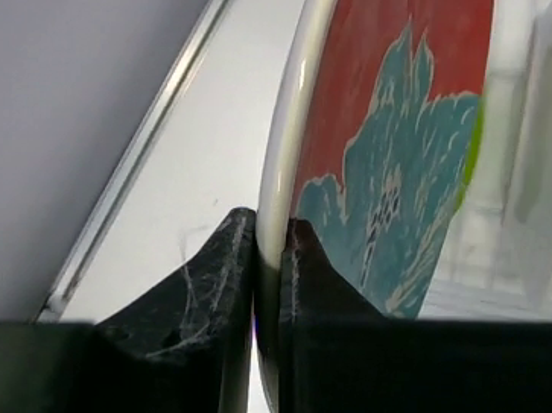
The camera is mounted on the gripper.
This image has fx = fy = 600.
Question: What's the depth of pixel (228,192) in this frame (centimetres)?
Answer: 53.1 centimetres

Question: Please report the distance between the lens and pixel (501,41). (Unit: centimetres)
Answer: 47.4 centimetres

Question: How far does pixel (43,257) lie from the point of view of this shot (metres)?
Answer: 0.571 metres

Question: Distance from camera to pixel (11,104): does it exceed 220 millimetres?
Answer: yes

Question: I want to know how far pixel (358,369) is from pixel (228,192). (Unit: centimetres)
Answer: 50.0 centimetres

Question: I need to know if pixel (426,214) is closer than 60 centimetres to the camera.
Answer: yes

